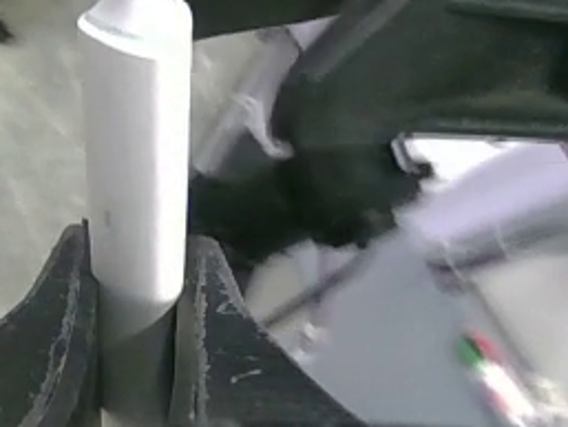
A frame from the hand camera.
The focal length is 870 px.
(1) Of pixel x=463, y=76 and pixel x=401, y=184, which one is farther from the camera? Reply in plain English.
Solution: That would be pixel x=401, y=184.
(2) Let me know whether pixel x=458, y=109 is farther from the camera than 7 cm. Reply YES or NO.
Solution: YES.
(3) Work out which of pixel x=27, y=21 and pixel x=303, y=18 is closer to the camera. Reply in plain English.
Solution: I'd say pixel x=303, y=18.
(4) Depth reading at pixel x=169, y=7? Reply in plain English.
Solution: About 8.9 cm from the camera.
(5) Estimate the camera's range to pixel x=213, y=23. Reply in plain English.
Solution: Roughly 17.3 cm.
